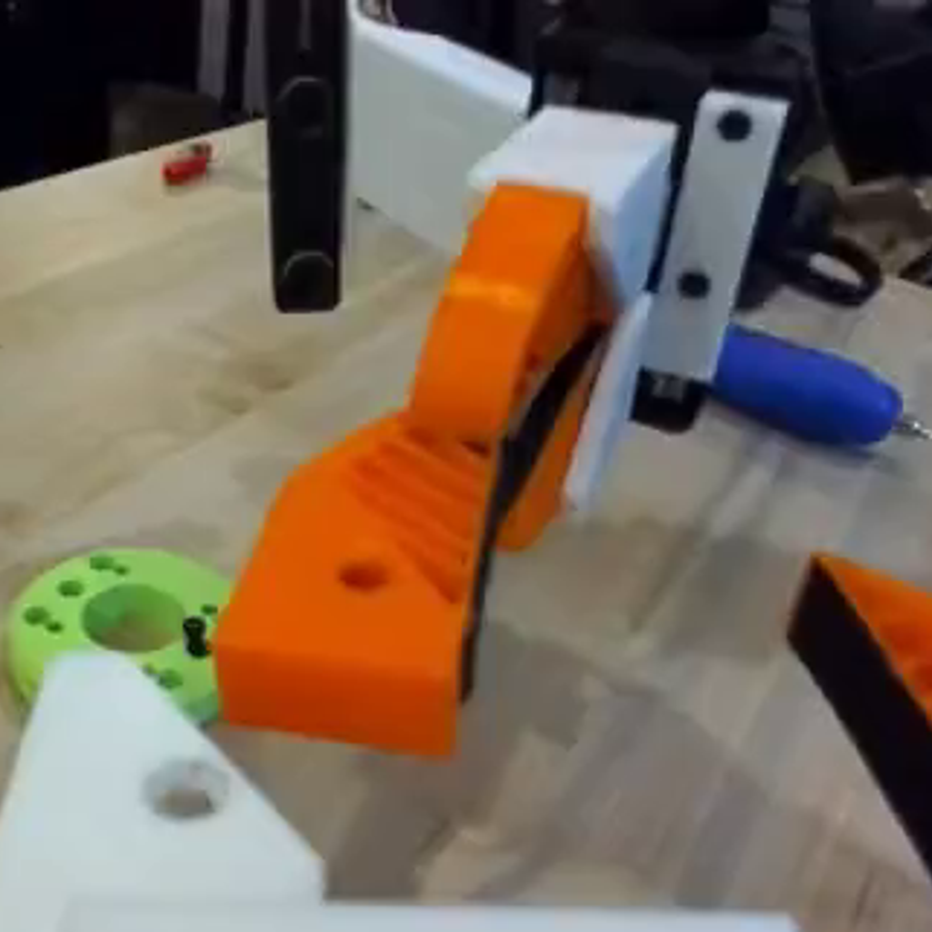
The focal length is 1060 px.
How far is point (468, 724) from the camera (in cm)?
39.3
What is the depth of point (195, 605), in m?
0.40
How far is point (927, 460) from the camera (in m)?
0.60
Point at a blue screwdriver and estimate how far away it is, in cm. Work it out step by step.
Location: (802, 381)
Edges: (809, 444), (837, 355)
Size in the image = sqrt((837 - 809)**2 + (444 - 355)**2) = 93 px
Physical size ~ 5.1 cm
Depth = focal length * physical size / size in the image = 1060 * 5.1 / 93 = 58.1 cm
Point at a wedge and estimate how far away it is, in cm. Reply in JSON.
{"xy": [367, 582], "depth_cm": 17.2}
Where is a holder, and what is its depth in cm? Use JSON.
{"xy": [59, 622], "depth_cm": 38.2}
